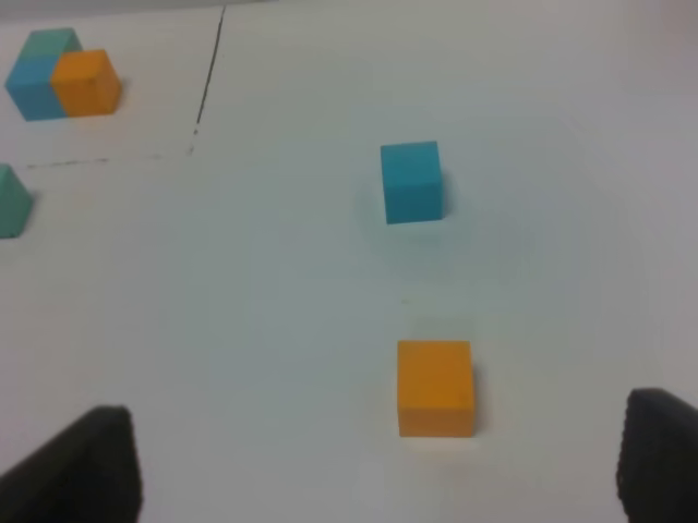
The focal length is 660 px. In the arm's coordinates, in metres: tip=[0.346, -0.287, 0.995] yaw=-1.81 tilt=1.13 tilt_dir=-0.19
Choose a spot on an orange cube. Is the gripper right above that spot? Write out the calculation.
Orange cube: pixel (435, 386)
Going straight down, the gripper lands: below the image
Error right in the image ≈ 0.031 m
Error up in the image ≈ 0.124 m
Image right, in the arm's axes = (cos(yaw), sin(yaw)) = (cos(-1.81), sin(-1.81)) = (-0.237, -0.972)
Image up, in the arm's axes = (-sin(yaw), cos(yaw)) = (0.972, -0.237)
Move = error right × image right + error up × image up = 0.031 × (-0.237, -0.972) + 0.124 × (0.972, -0.237) = (0.113, -0.060) m
Goal = tip + move = (0.346, -0.287) + (0.113, -0.060) = (0.459, -0.347) m
Distance to move = √(0.113² + (-0.060)²) = 0.128 m
Lined up (within 0.02 m)? 0.128 ≥ 0.02, so no
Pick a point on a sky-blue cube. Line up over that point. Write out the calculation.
Sky-blue cube: pixel (411, 181)
Going straight down, the gripper lands: below the image
Error right in the image ≈ 0.029 m
Error up in the image ≈ 0.277 m
Image right, in the arm's axes = (cos(yaw), sin(yaw)) = (cos(-1.81), sin(-1.81)) = (-0.237, -0.972)
Image up, in the arm's axes = (-sin(yaw), cos(yaw)) = (0.972, -0.237)
Move = error right × image right + error up × image up = 0.029 × (-0.237, -0.972) + 0.277 × (0.972, -0.237) = (0.262, -0.094) m
Goal = tip + move = (0.346, -0.287) + (0.262, -0.094) = (0.608, -0.381) m
Distance to move = √(0.262² + (-0.094)²) = 0.278 m
Lined up before the move (within 0.02 m)? 0.278 ≥ 0.02, so no
